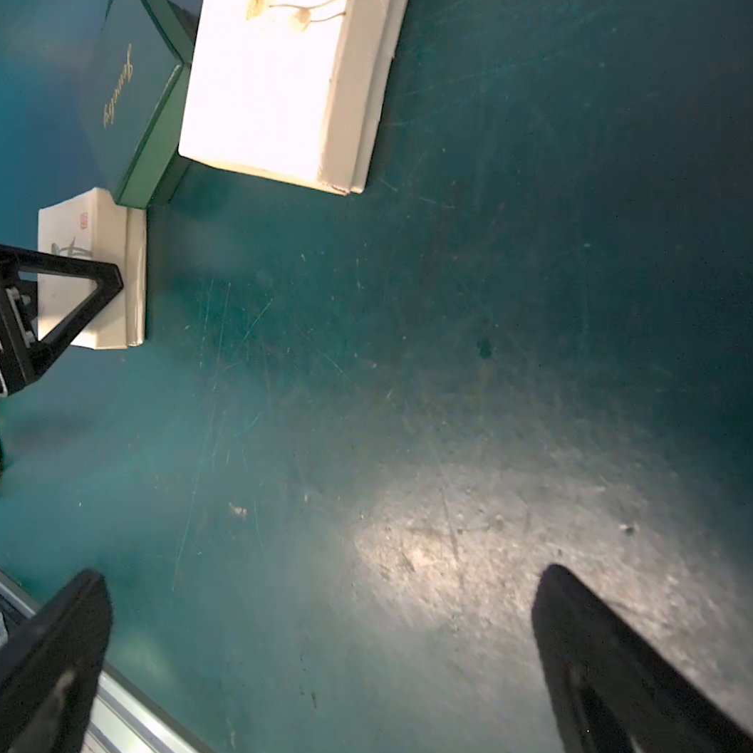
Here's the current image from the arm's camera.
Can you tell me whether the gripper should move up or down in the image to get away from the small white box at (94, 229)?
Down
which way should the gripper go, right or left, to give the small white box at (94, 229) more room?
Right
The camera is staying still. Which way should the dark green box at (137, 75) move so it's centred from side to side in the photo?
Right
